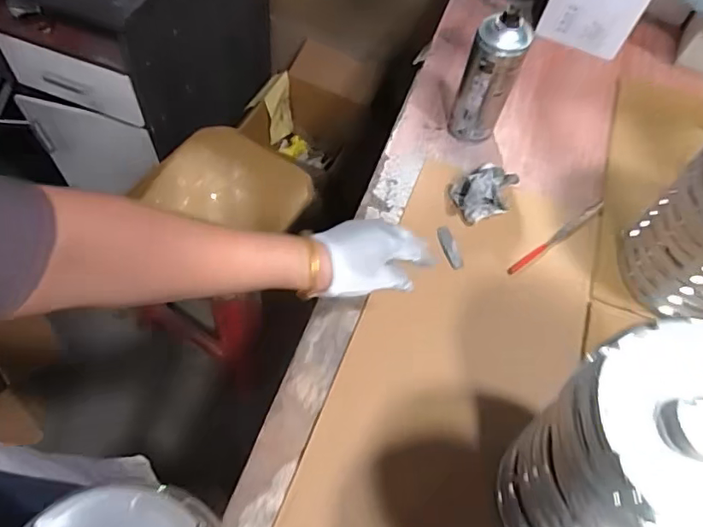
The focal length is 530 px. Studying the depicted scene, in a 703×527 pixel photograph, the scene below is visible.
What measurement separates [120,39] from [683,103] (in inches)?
33.21

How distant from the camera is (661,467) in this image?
1.088 feet

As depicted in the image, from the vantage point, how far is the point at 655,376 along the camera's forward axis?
13.86 inches

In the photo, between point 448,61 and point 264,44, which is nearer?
point 448,61

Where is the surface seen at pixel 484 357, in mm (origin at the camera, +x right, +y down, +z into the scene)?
(141, 100, 576)

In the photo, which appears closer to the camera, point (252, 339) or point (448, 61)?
point (448, 61)

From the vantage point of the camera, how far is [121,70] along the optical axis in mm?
874

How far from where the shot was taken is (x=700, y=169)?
0.53 meters

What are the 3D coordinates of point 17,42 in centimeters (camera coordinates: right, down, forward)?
(-57.6, -38.2, 89.1)

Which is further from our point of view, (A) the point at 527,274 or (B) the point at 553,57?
(B) the point at 553,57

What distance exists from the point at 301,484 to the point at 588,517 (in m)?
0.26

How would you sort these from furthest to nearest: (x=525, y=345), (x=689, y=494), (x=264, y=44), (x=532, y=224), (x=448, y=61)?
1. (x=264, y=44)
2. (x=448, y=61)
3. (x=532, y=224)
4. (x=525, y=345)
5. (x=689, y=494)

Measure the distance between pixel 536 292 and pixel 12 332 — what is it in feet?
2.83

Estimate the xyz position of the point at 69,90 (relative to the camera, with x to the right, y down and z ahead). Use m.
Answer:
(-0.507, -0.312, 0.934)

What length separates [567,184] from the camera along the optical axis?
2.297ft

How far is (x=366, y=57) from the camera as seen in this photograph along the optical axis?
1.20 metres

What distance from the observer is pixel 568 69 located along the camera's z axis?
79.5 centimetres

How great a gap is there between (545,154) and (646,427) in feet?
1.51

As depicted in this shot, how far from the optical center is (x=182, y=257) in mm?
392

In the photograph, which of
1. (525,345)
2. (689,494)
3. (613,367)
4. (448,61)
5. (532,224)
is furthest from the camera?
(448,61)

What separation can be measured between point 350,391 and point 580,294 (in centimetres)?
29.2

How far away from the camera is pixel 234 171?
90.1 cm

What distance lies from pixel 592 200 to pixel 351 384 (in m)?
0.39
